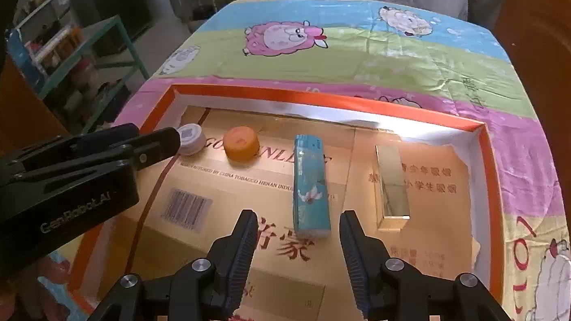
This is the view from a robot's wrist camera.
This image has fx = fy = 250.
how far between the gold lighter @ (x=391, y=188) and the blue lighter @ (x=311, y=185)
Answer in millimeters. 54mm.
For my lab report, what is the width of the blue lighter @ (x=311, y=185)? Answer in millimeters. 23mm.
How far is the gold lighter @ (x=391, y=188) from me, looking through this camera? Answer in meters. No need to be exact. 0.16m.
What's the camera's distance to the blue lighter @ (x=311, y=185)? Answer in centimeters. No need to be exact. 17cm.
